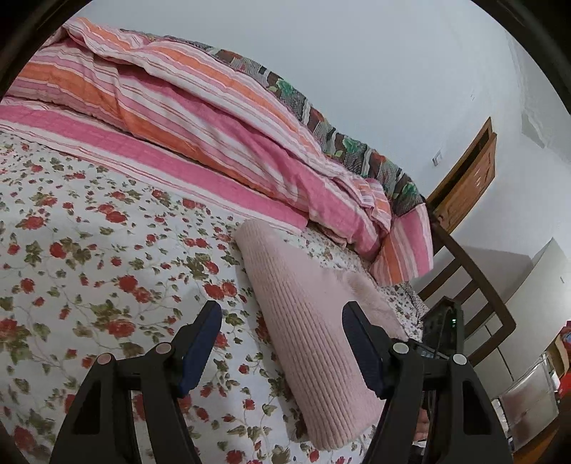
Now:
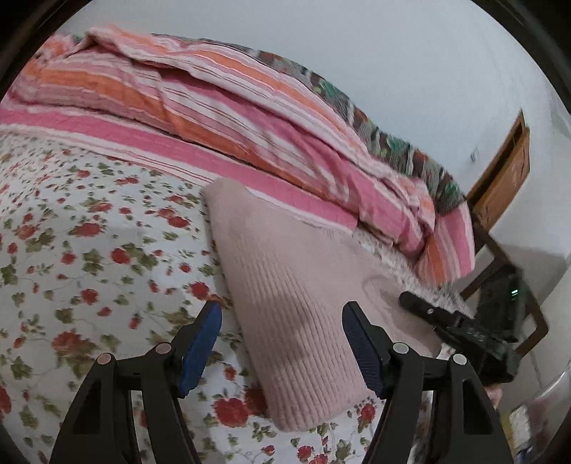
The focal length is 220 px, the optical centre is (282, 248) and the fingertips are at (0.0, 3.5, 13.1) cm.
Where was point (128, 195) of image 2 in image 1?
[73, 190]
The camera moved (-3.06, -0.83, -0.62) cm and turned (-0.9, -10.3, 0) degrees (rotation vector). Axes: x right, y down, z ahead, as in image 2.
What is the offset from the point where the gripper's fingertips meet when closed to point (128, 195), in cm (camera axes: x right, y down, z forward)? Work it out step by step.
Same point in image 1: (73, 190)
Lens distortion: too large to triangulate
Estimated depth ≈ 20.7 cm
Right of the camera ≈ -18.1 cm
Down from the camera ≈ -6.2 cm
From the fingertips = (right, down, depth) - fingertips = (-18.1, -6.2, 20.7) - (0.0, 3.5, 13.1) = (-18.1, -9.7, 7.6) cm
Would closing now pinch that exact spot? no
